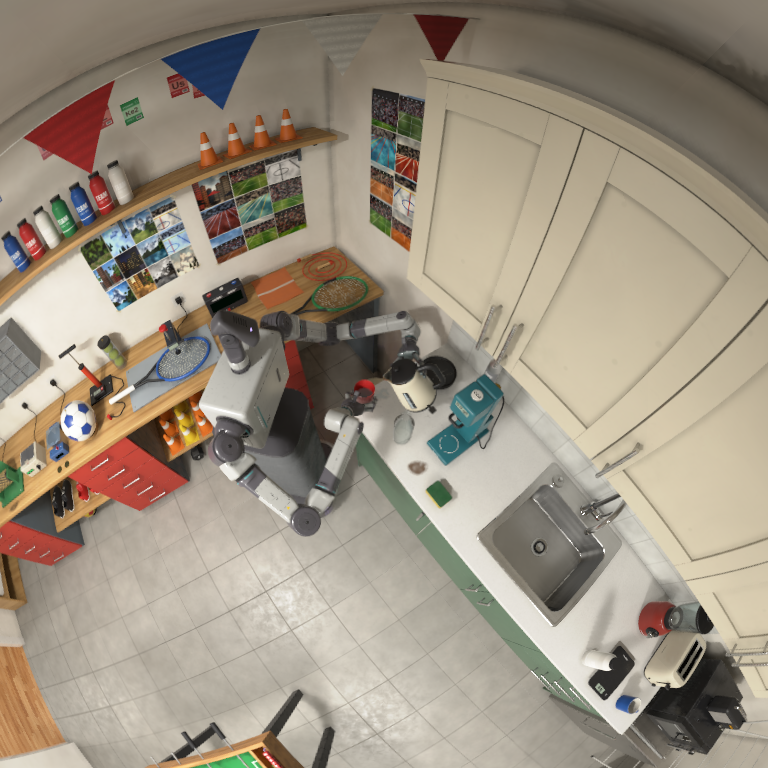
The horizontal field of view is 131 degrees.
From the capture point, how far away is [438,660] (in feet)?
5.115

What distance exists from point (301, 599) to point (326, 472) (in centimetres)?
127.2

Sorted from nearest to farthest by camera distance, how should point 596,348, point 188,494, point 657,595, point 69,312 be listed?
point 596,348 < point 657,595 < point 69,312 < point 188,494

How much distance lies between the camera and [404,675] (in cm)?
150.4

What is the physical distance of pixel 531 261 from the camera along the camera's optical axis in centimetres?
64.3

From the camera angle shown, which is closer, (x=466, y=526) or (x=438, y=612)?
(x=466, y=526)

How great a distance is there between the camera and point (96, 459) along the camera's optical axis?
1.344 meters

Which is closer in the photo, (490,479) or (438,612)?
(490,479)

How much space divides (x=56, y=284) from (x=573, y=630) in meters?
2.834

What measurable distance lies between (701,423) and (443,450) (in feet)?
3.272

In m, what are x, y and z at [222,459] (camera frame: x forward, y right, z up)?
(0.903, -0.479, -0.224)

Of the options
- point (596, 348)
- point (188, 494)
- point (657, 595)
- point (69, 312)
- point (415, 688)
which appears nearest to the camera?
point (596, 348)

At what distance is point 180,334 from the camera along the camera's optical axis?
1.708 m

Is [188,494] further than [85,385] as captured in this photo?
Yes

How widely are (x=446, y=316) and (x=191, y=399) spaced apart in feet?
5.745

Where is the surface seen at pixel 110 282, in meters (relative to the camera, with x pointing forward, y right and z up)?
(1.302, -1.435, 0.533)

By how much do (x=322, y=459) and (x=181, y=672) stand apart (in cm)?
185.7

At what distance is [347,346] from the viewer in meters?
2.803

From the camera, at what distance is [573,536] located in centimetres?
127.7

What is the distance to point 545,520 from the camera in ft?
4.486

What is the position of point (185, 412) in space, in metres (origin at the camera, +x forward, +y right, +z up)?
(2.055, -1.378, -0.198)

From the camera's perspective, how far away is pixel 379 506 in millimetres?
2108

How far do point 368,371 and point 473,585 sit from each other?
5.801ft
